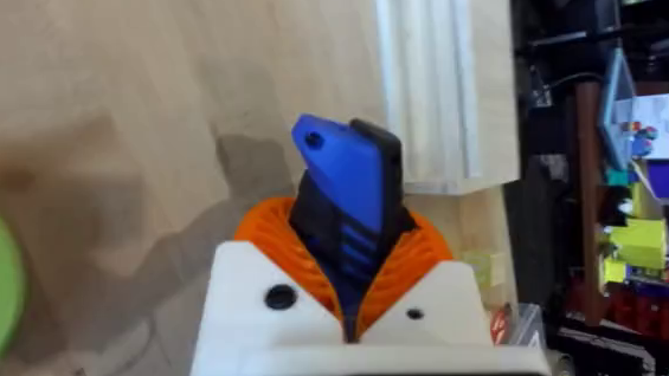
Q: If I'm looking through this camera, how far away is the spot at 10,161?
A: Roughly 15.7cm
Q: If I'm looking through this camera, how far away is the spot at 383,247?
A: Roughly 16.8cm
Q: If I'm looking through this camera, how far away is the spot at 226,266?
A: Roughly 13.8cm
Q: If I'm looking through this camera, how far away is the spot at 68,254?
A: Roughly 17.0cm
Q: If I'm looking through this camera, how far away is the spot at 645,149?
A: Roughly 131.4cm
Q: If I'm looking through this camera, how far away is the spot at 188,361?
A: Roughly 20.7cm
